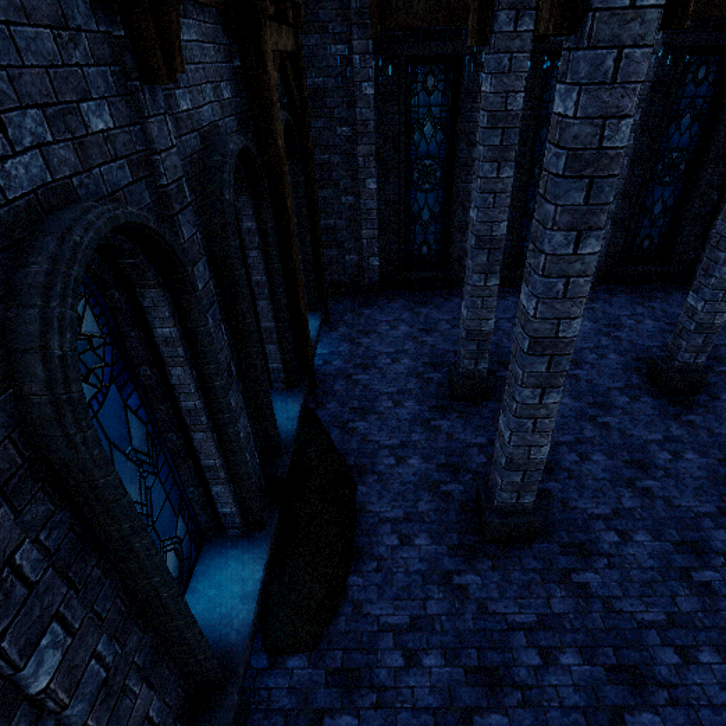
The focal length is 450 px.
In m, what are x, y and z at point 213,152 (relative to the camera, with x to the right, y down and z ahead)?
(-1.56, -2.20, 4.83)

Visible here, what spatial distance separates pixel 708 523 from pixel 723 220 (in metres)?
4.66

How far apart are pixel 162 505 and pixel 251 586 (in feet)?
4.68

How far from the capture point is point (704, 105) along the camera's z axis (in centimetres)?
1024

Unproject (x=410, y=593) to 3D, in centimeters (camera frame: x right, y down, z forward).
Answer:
(60, 287, 540)

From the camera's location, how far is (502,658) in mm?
4720

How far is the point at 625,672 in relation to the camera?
4.53m

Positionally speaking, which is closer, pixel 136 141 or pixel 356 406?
pixel 136 141

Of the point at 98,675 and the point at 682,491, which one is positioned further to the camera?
the point at 682,491

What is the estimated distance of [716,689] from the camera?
4.35 m

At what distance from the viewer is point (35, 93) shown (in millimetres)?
2505

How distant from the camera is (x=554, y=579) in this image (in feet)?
17.8

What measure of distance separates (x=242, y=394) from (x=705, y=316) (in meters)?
7.68

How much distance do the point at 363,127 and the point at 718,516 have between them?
9994 millimetres

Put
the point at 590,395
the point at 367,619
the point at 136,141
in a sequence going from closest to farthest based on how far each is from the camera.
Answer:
the point at 136,141
the point at 367,619
the point at 590,395

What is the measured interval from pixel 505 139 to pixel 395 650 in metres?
6.55

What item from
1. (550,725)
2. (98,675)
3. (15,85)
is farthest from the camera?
(550,725)

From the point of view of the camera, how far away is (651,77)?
9.59 metres

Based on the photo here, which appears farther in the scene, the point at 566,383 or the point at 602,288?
the point at 602,288

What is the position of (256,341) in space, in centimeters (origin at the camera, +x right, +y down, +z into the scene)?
(-129, -25, 553)

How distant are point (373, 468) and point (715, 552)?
4.80 m

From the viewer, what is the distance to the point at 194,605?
474cm

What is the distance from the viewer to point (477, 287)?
7237 millimetres
